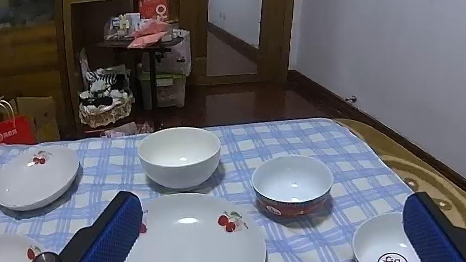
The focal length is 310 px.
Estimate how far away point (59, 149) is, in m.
0.502
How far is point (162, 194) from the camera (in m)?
0.446
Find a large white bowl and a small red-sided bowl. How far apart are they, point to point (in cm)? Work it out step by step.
Large white bowl: pixel (178, 148), depth ≈ 51.9 cm
Small red-sided bowl: pixel (292, 187), depth ≈ 45.9 cm
Gap across the image ≈ 20.1 cm
Depth gap = 51.9 - 45.9 = 6.0 cm
Total distance = sqrt(gap across the image^2 + depth gap^2) = sqrt(20.1^2 + 6.0^2) = 21.0 cm
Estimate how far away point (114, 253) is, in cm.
7.9
